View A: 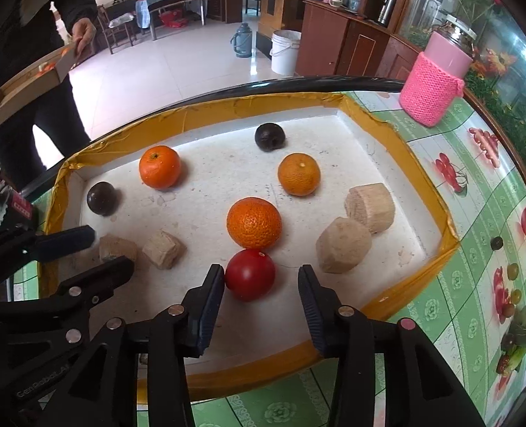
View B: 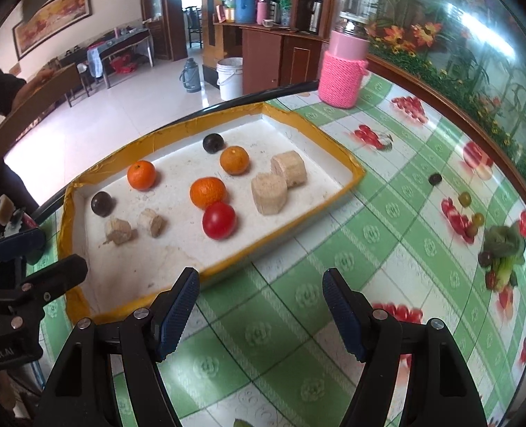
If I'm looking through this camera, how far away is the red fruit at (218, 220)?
174 mm.
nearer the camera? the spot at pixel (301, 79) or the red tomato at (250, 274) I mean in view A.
The red tomato at (250, 274).
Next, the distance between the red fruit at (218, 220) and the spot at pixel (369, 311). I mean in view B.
133 mm.
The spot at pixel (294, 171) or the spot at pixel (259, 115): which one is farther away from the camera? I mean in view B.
The spot at pixel (259, 115).
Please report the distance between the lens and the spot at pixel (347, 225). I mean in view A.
120 mm.
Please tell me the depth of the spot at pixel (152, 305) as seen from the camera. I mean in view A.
121 mm.
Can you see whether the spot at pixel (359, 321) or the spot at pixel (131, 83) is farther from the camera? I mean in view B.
The spot at pixel (131, 83).
